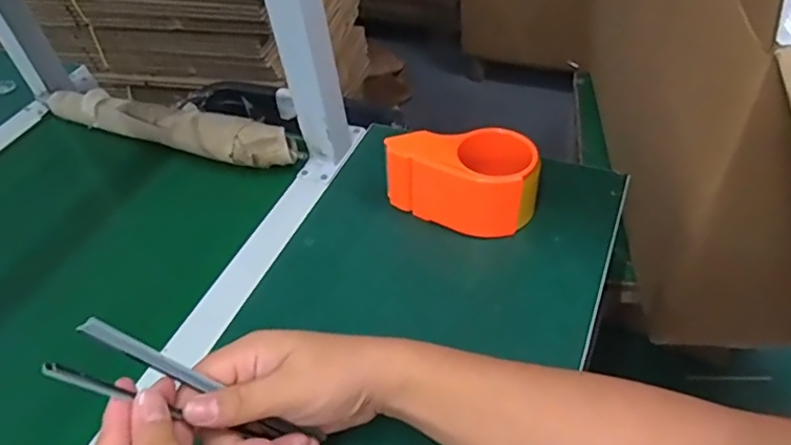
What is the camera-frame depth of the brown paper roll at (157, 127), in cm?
71.0
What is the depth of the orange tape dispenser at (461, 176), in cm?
56.7
